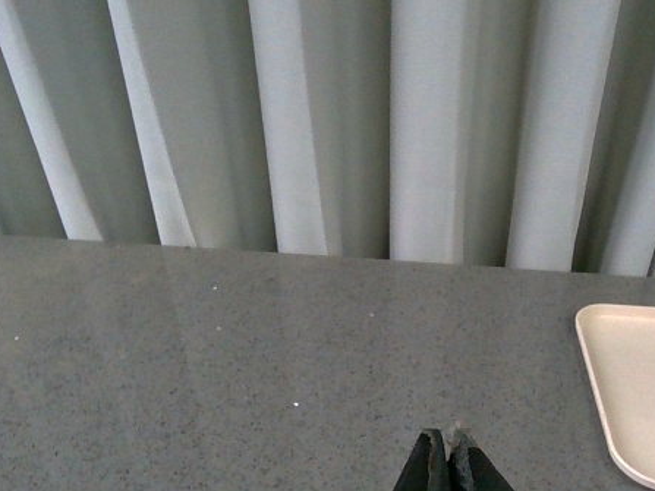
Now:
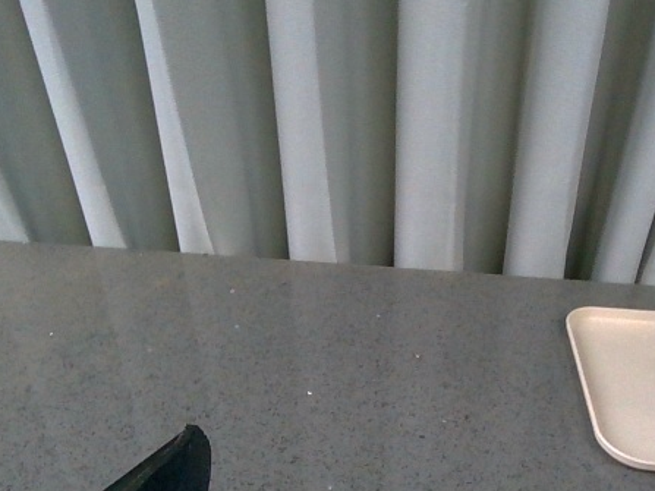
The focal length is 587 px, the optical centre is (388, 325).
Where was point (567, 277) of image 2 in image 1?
[575, 270]
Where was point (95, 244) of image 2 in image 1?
[70, 236]
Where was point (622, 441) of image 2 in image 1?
[638, 459]
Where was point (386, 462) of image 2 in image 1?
[379, 485]
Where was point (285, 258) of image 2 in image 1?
[272, 251]
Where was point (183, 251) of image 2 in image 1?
[163, 243]
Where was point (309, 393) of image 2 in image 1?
[296, 404]
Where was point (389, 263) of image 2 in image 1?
[384, 253]
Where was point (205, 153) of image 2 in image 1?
[183, 138]
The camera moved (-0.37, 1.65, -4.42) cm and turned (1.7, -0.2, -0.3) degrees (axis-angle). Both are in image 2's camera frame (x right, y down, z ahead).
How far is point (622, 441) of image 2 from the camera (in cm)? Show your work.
Match in image 1: (638, 459)
Lens distortion: small
Corrected for the turn = (638, 459) rotated by (-1.7, 0.2, 0.3) degrees = (642, 479)
Shift in y = 479 - 441 = 38 px
Pixels from centre = 479 - 325 = 154 px
Depth = (focal length * move down - pixels from centre * move ahead) / shift = (587 * 1.65 - 154 * (-4.42)) / 38 = (968.55 - (-680.68)) / 38 = 1649.23 / 38 = 43.4 cm
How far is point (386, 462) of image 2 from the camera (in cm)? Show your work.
Match in image 1: (379, 485)
Lens distortion: small
Corrected for the turn = (379, 485) rotated by (-1.7, 0.2, 0.3) degrees = (380, 504)
Shift in y = 504 - 462 = 42 px
Pixels from centre = 504 - 325 = 179 px
Depth = (focal length * move down - pixels from centre * move ahead) / shift = (587 * 1.65 - 179 * (-4.42)) / 42 = (968.55 - (-791.18)) / 42 = 1759.73 / 42 = 41.9 cm
